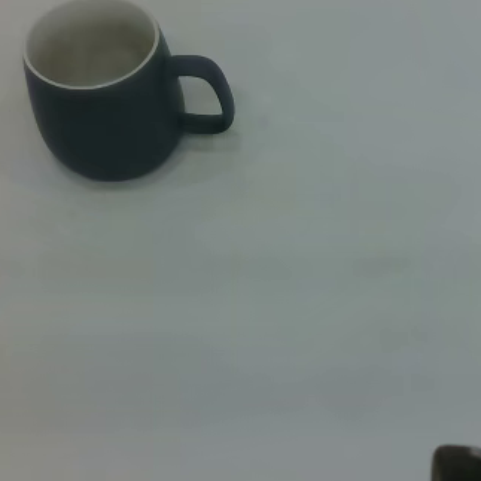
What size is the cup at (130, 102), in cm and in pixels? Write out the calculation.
Real span ≈ 11.3 cm
Edges: (74, 0), (163, 160)
Span in pixels = sqrt((163 - 74)^2 + (160 - 0)^2) = 183 px
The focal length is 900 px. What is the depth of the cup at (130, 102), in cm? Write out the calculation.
Distance from the camera = focal length * real span / span in pixels = 900 * 11.3 / 183 = 55.6 cm
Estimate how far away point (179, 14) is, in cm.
67.6
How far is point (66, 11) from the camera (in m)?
0.572
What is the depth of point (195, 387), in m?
0.509
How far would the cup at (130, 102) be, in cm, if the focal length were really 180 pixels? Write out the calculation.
Distance from the camera = focal length * real span / span in pixels = 180 * 11.3 / 183 = 11.1 cm
